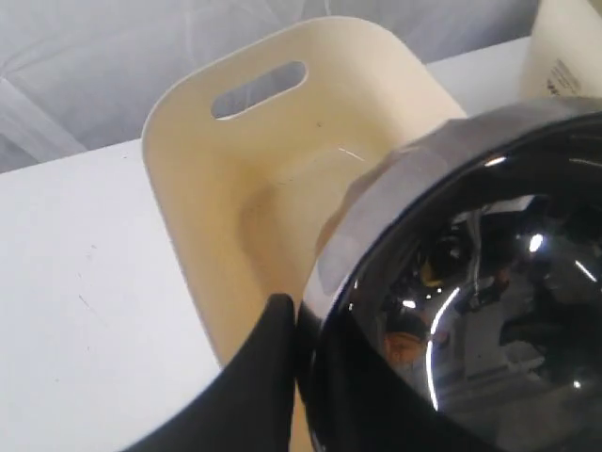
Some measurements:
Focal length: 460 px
- the surface at column 485, row 239 camera distance: 0.14 m
- the surface at column 242, row 325 camera depth: 0.27 m
- the surface at column 38, row 140 depth (from camera): 0.55 m
- distance camera to the surface at column 598, row 246: 0.14 m
- the surface at column 517, row 418 depth: 0.13 m
- the surface at column 56, row 183 z-depth: 0.46 m
- sensor-to-surface at column 14, row 411 distance: 0.37 m
